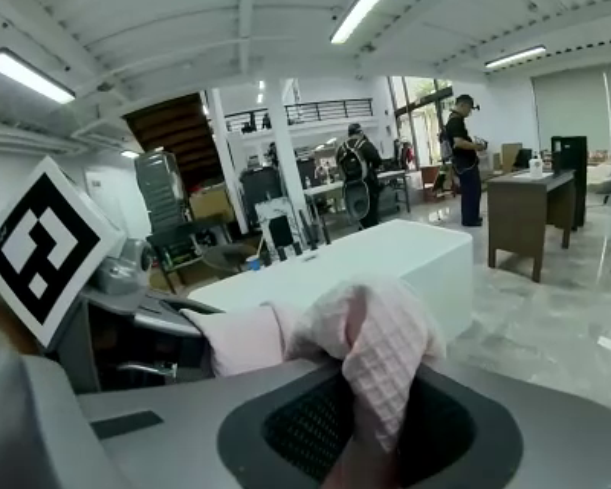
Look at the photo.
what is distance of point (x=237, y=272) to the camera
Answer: 1682 mm
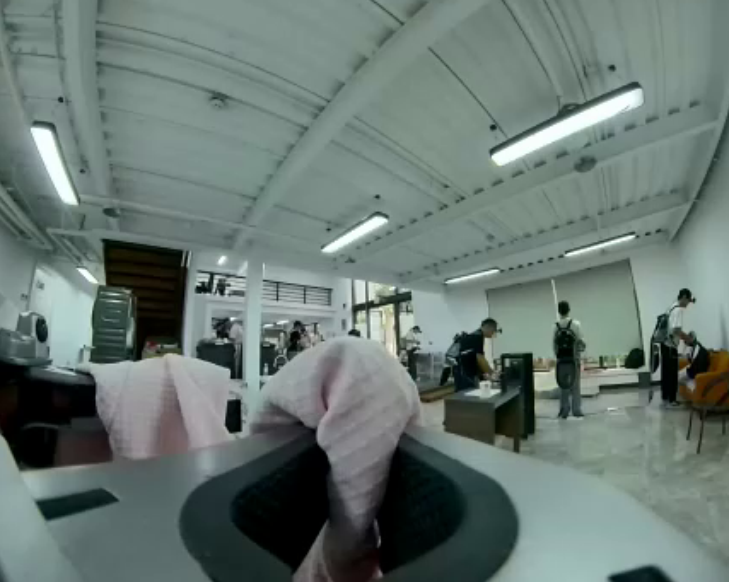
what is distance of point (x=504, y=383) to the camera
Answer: 2222 mm
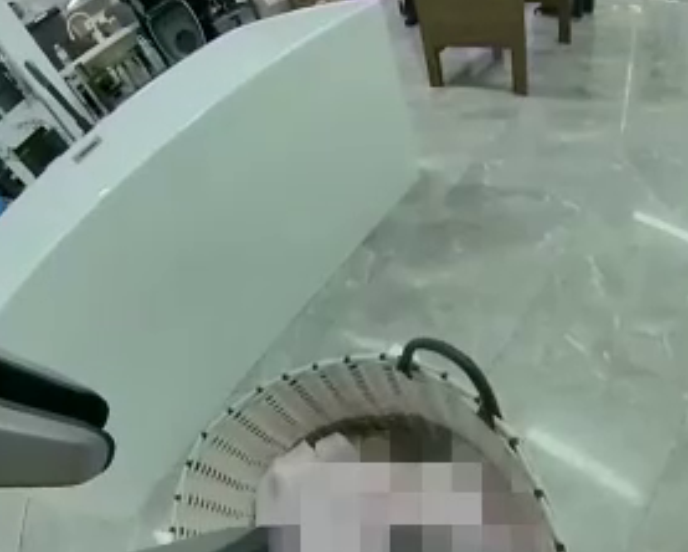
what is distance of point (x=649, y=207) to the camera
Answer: 928 mm
